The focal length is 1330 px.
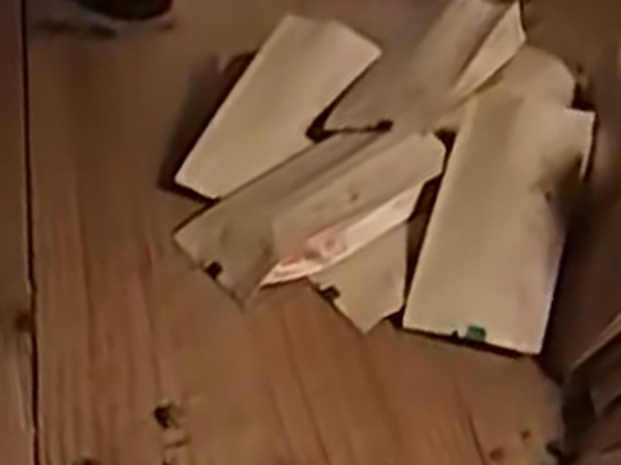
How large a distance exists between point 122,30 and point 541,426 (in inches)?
12.30

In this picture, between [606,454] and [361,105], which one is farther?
[361,105]

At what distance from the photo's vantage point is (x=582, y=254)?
0.51 metres

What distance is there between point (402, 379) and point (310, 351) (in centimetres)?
3.5

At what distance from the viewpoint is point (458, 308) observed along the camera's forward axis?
19.89 inches

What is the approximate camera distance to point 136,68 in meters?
0.65

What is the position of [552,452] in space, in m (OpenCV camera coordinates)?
(0.084, 0.076, 0.461)

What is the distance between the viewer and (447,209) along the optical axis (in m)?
0.53

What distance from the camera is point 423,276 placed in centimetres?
51.3

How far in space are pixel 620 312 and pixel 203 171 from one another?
0.18 m

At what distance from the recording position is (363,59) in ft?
1.99

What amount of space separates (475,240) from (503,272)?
0.059 feet

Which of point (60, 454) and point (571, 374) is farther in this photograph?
point (571, 374)

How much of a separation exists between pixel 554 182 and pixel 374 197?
0.07 meters

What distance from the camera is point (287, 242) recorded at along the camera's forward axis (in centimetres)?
51.6

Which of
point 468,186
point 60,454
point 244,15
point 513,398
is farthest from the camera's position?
point 244,15

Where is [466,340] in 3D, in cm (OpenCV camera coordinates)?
(5.8, 4.0, 49.9)

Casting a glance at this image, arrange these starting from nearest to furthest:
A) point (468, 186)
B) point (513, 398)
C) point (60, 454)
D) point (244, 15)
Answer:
point (60, 454) → point (513, 398) → point (468, 186) → point (244, 15)

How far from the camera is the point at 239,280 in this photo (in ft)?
1.68

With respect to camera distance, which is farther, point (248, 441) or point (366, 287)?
point (366, 287)

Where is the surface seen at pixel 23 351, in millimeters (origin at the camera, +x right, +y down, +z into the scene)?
(-104, 43, 473)

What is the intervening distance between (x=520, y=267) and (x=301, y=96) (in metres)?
0.14

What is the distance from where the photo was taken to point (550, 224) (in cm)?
51.6
